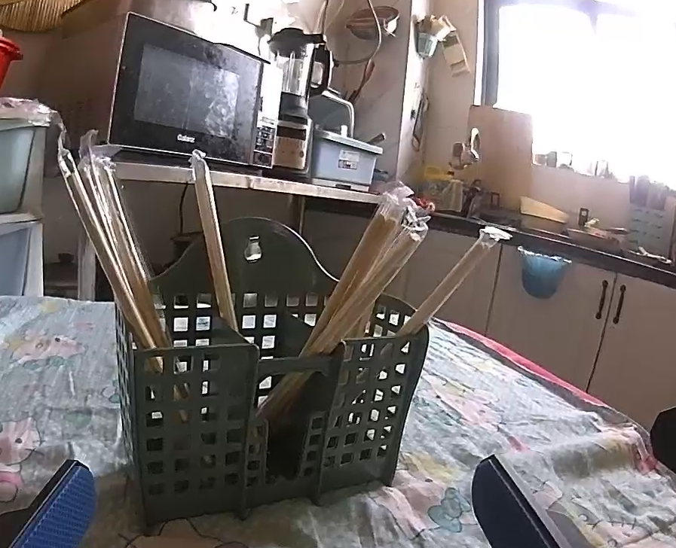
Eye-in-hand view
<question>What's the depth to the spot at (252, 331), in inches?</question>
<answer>Roughly 11.7 in</answer>
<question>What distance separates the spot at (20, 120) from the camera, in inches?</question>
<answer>Roughly 21.7 in</answer>
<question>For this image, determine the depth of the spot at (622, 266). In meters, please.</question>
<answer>Roughly 1.315 m</answer>
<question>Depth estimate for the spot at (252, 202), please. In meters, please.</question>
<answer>Roughly 1.628 m</answer>
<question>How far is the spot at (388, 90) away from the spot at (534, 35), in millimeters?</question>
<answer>Roughly 893 mm</answer>
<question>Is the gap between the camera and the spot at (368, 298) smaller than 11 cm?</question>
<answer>No</answer>
